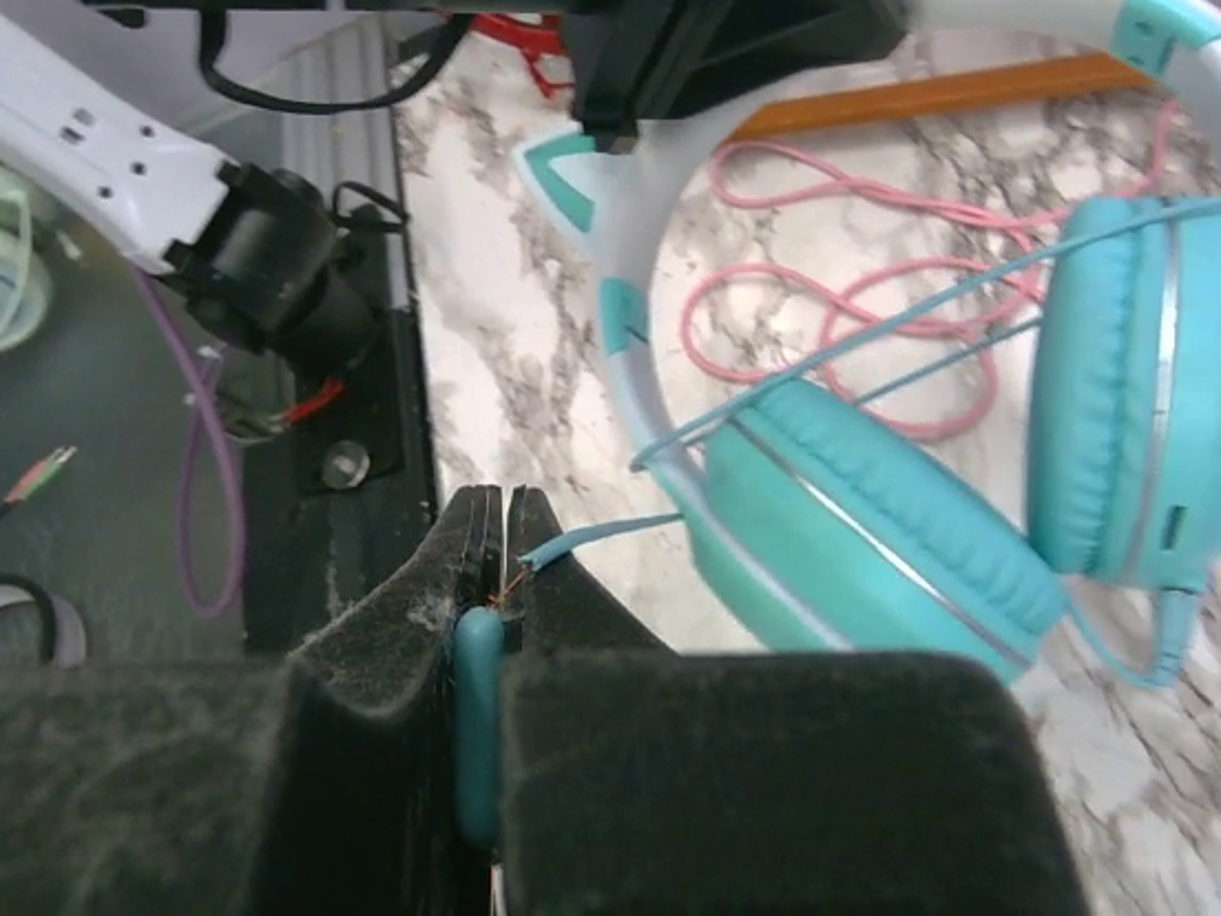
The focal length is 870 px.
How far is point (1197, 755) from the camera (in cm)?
31.9
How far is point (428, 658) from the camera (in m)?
0.075
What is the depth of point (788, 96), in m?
0.505
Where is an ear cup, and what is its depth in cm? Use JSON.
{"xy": [892, 505], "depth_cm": 18.8}
